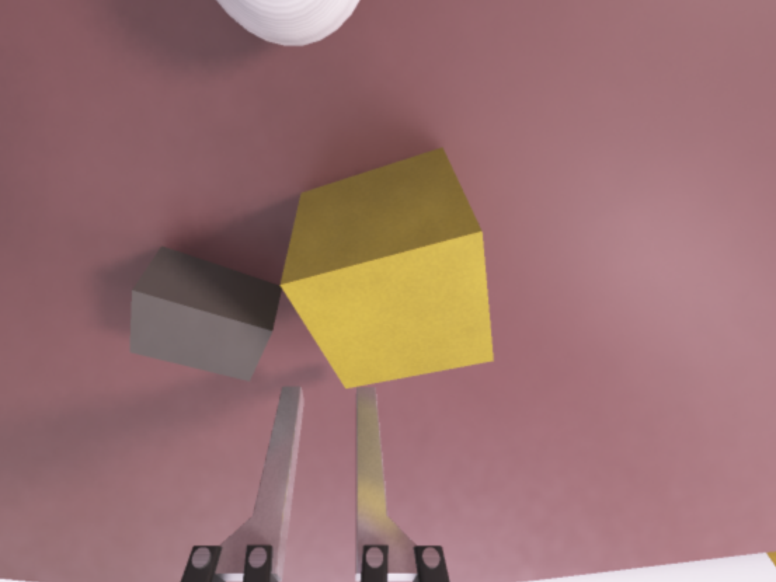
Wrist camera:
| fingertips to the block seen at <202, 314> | 6 centimeters |
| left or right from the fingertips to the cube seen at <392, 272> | right |
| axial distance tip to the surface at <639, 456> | 2 centimeters |
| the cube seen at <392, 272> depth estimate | 7 centimeters |
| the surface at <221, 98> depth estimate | 8 centimeters |
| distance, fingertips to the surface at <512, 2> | 12 centimeters |
